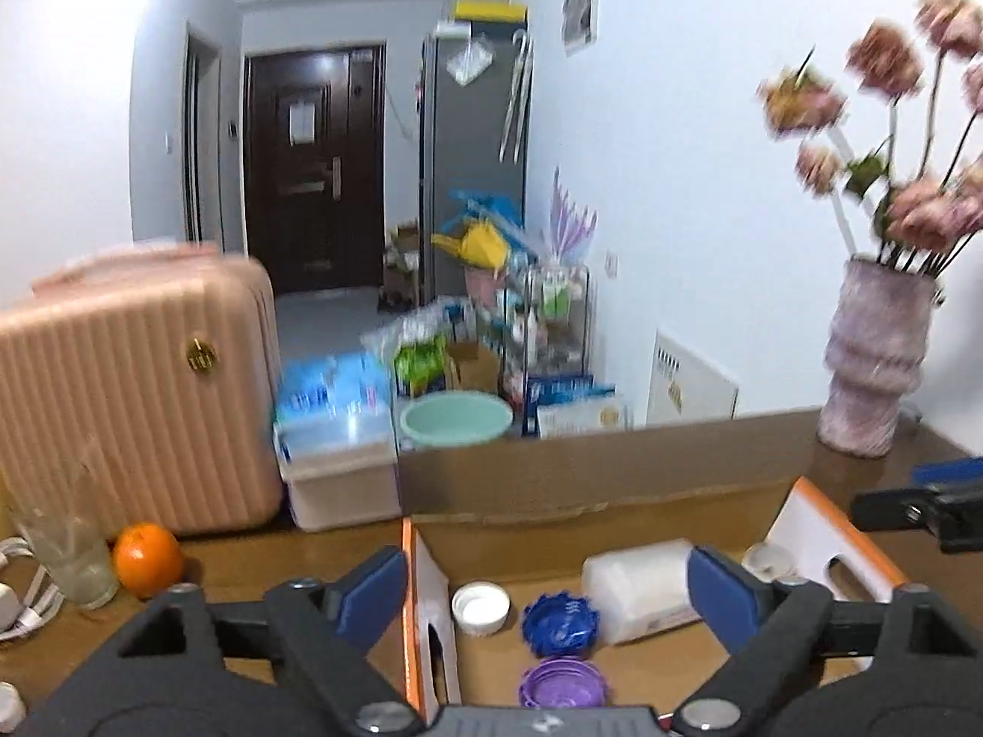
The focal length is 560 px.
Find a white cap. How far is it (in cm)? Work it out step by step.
Location: (481, 607)
Edge pixels: (451, 609), (510, 609)
Apparent size = 510 - 451 = 59 px
Actual size ≈ 4.2 cm
Distance = focal length · actual size / apparent size = 560 · 4.2 / 59 = 39.9 cm
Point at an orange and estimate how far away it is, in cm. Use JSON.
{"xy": [147, 558], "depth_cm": 34.8}
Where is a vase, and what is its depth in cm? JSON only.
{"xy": [876, 365], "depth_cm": 58.3}
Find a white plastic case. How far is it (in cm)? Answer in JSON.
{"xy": [645, 590], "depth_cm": 37.1}
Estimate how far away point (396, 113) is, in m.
3.912
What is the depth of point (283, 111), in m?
3.605
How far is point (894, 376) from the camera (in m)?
0.577
